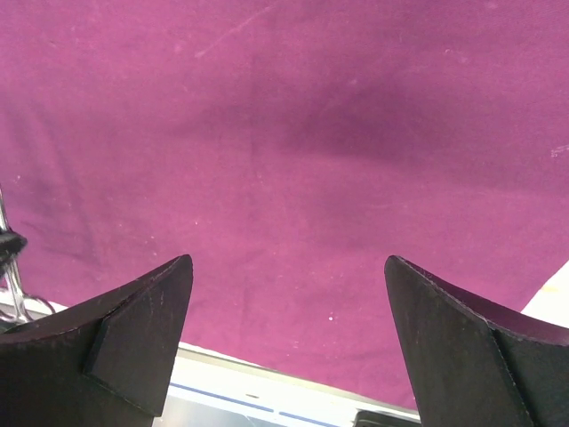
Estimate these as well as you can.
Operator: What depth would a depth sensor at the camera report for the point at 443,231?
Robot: 19 centimeters.
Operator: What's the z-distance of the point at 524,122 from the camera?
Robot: 15 centimeters.
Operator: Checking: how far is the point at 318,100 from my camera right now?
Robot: 17 centimeters.
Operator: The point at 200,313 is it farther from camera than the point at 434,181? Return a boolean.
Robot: True
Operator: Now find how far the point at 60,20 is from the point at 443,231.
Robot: 23 centimeters.
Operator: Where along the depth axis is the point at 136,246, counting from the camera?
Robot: 26 centimeters.
